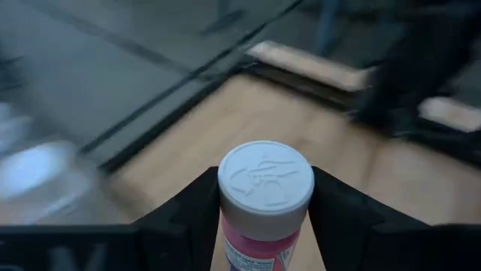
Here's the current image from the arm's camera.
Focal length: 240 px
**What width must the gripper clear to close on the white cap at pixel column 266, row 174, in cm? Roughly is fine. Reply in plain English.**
The span of the white cap at pixel column 266, row 174 from edge to edge is 3 cm.

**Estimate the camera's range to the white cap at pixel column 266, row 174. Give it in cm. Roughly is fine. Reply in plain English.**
The white cap at pixel column 266, row 174 appears at a camera distance of 9 cm.

